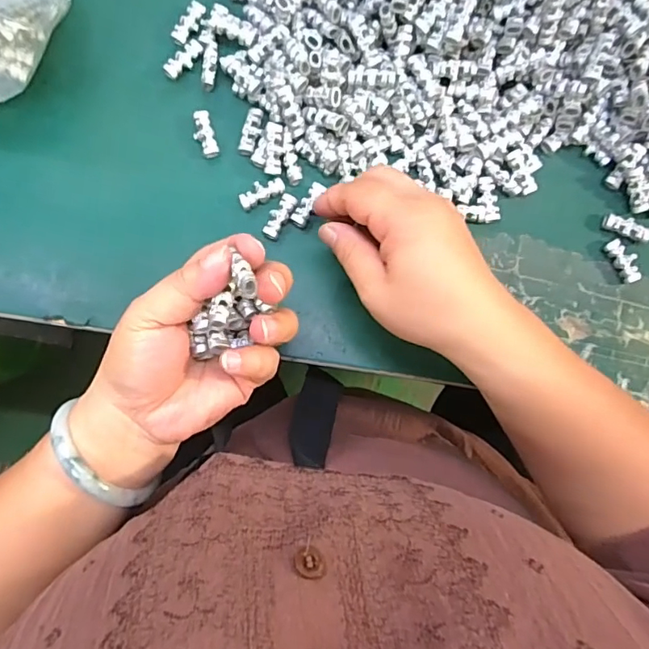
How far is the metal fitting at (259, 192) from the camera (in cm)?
32.5
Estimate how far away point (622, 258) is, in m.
0.332
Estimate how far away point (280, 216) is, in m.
0.321
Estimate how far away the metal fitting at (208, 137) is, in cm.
32.9
